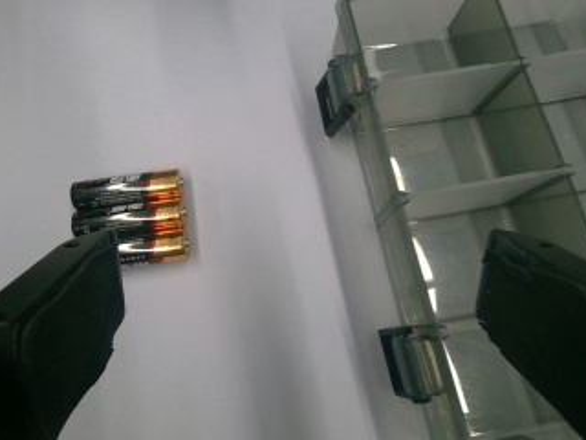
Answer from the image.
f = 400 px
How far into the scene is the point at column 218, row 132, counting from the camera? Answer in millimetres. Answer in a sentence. From where the picture was taken, the point at column 218, row 132 is about 197 mm away.
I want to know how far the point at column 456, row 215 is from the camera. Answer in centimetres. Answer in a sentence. From where the picture was taken, the point at column 456, row 215 is about 19.3 cm away.
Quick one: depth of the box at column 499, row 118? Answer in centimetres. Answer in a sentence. The z-distance from the camera to the box at column 499, row 118 is 18.9 cm.
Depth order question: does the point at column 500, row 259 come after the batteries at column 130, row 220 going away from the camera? nope
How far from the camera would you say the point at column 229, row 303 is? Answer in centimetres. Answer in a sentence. The distance from the camera to the point at column 229, row 303 is 17.6 cm.
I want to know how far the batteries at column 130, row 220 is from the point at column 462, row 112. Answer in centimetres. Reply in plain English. Straight-line distance, the batteries at column 130, row 220 to the point at column 462, row 112: 16.5 cm.
